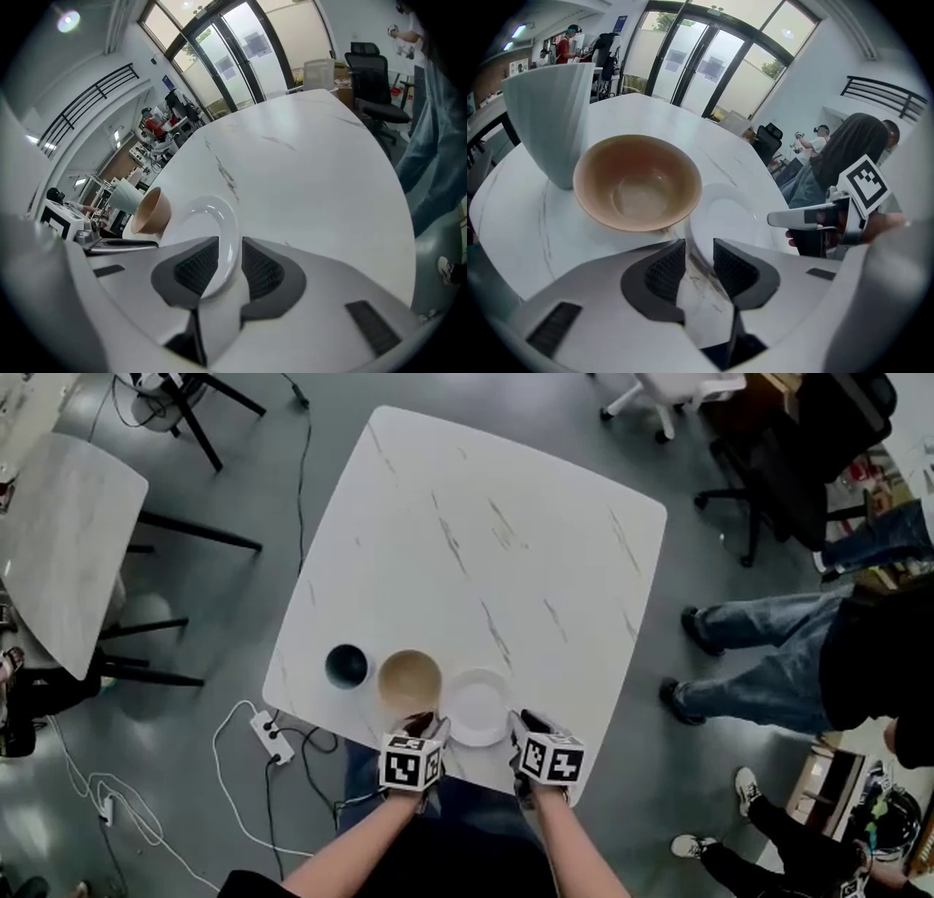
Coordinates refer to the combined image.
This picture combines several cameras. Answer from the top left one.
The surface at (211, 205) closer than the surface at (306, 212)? nope
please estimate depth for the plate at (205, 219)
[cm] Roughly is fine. About 17 cm.
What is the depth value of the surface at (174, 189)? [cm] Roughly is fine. 30 cm, roughly.
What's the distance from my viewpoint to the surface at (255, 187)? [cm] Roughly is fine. The surface at (255, 187) sits about 17 cm away.
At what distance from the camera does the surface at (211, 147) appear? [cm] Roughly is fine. Roughly 34 cm.
